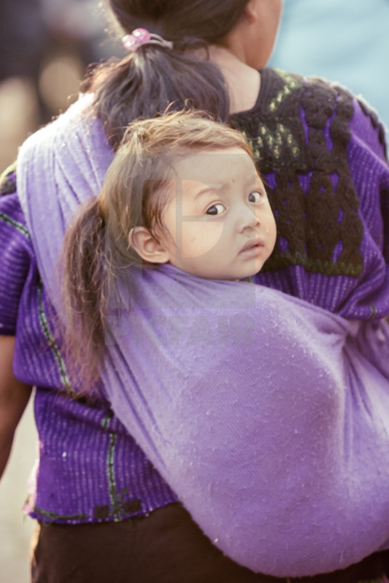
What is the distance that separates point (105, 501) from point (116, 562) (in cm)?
9

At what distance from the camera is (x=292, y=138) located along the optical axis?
320 cm

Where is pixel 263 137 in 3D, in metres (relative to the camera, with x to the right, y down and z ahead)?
(0.10, -0.22, 3.17)

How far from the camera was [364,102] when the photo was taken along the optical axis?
136 inches

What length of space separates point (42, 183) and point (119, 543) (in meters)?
0.52

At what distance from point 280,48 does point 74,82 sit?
10.0 meters

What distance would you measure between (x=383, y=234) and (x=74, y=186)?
0.58m

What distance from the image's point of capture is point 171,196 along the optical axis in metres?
2.88

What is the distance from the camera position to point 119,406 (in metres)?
3.08

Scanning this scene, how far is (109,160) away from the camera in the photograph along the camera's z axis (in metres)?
3.08

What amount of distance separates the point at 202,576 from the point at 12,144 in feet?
51.7

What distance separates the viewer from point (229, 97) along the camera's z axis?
10.3ft

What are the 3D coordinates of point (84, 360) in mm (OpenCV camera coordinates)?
(-149, 93, 3078)

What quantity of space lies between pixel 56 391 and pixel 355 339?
463 mm

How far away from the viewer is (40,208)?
3.13m

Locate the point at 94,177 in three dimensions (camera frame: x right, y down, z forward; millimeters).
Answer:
(-135, -154, 3066)

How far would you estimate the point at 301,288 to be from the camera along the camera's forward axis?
3.19 meters

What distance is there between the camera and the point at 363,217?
10.7 ft
